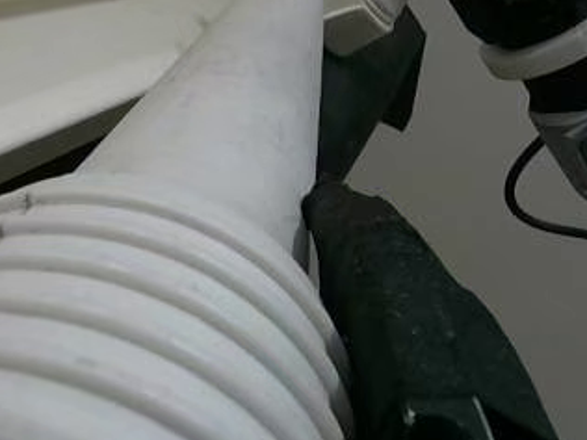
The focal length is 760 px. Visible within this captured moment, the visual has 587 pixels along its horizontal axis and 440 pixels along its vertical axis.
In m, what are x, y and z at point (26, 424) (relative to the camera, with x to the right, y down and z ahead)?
(-0.016, 0.012, 0.046)

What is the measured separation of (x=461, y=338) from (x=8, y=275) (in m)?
0.037

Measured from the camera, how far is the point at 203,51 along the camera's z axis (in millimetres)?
126

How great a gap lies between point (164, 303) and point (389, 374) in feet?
0.062

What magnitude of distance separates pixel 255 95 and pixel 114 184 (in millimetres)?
51

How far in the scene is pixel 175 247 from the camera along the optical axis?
0.061 m

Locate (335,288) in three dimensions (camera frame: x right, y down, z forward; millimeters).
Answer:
(4, 6, 75)

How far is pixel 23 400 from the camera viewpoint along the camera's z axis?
48 mm

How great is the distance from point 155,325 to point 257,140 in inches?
1.97

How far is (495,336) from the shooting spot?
0.066 meters

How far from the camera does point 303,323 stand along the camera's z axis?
0.064 meters

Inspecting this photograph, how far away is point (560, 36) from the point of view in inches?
10.60

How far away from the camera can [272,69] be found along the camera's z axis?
12.5 cm

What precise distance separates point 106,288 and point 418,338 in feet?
0.085

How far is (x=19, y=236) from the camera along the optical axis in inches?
2.43

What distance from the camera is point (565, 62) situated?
0.887ft

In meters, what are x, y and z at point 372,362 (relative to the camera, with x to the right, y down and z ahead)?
(0.006, 0.012, 0.065)

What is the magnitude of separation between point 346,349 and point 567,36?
0.232m
